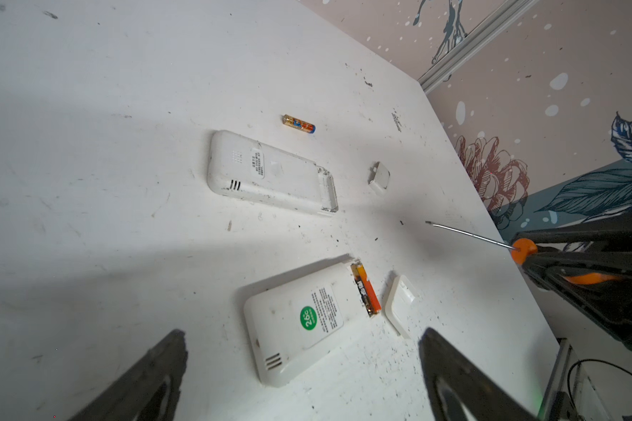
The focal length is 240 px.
Q1. Along the approach direction, how far is the round green sticker past the fingertips?
A1. 2.3 inches

Q2. Please report the left/right offset of the round green sticker from the gripper.
A2. right by 0.3 inches

